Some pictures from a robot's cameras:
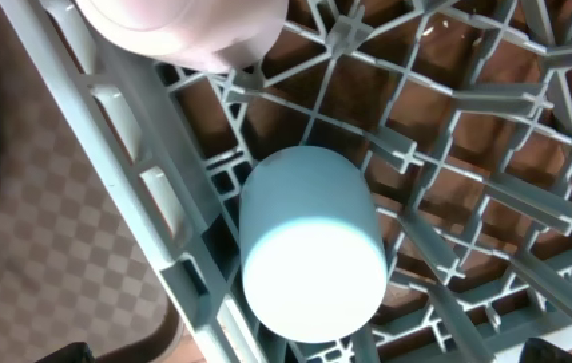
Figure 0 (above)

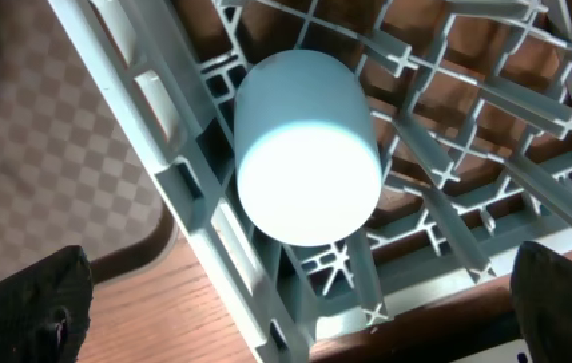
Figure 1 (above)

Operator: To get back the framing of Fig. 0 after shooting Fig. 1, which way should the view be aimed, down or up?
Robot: up
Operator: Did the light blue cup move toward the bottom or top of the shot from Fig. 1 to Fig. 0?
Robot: bottom
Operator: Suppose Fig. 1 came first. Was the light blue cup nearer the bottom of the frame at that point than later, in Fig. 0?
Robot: no
